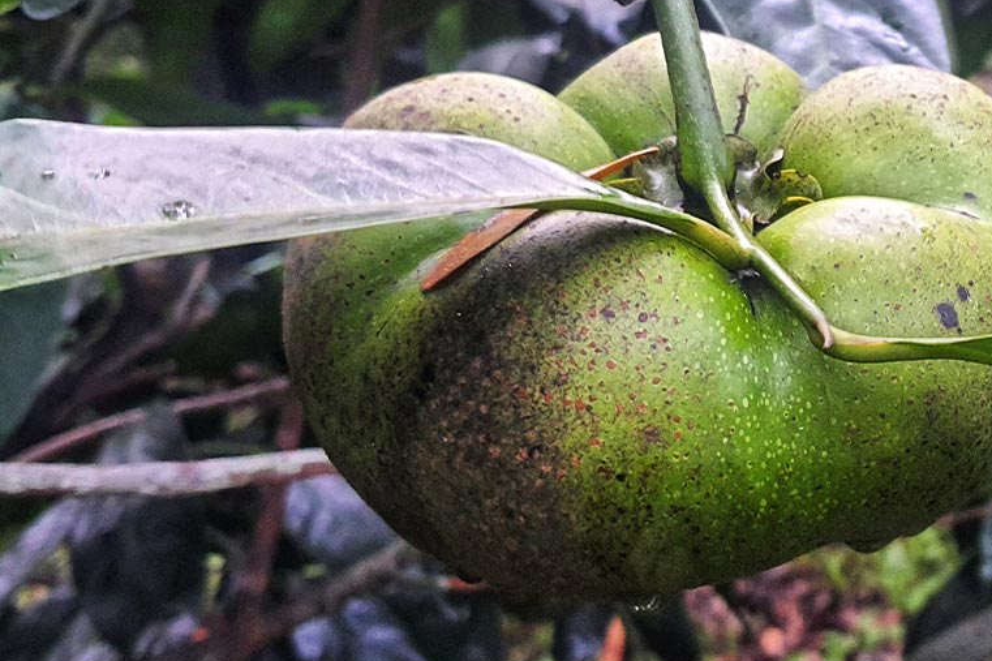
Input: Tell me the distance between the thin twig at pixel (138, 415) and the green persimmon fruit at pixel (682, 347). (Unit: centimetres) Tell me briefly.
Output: roughly 23.8 centimetres
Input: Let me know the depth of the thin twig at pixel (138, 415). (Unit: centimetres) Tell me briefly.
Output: 38.5 centimetres.
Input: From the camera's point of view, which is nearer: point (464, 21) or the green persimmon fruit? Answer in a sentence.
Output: The green persimmon fruit is nearer.
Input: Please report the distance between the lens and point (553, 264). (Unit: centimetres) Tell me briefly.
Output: About 19.6 centimetres from the camera.
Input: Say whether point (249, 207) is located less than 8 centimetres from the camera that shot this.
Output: no
